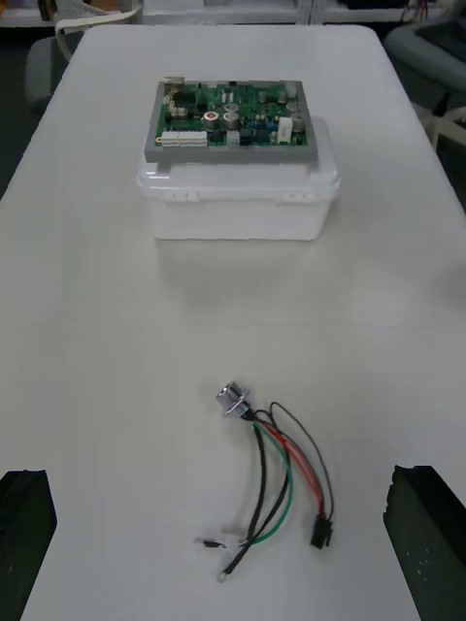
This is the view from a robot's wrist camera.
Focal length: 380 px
Input: Say the depth of the point at (327, 151).
1: 270 mm 2: 490 mm
Output: 2: 490 mm
Input: Say the depth of the point at (29, 467).
1: 384 mm 2: 674 mm
Output: 1: 384 mm
Input: Say the depth of the point at (262, 76).
1: 832 mm 2: 420 mm 3: 212 mm 4: 107 mm
Output: 1: 832 mm
Input: Say the depth of the point at (32, 171).
1: 657 mm 2: 1214 mm
Output: 1: 657 mm
Input: Say the depth of the point at (376, 218).
1: 194 mm 2: 339 mm 3: 591 mm
Output: 3: 591 mm
Input: Say the depth of the point at (220, 52).
1: 1461 mm 2: 900 mm 3: 554 mm
Output: 2: 900 mm
Input: How long would a straight line from the point at (262, 76) to the point at (32, 171) be?
1: 527 mm 2: 1071 mm
Output: 1: 527 mm
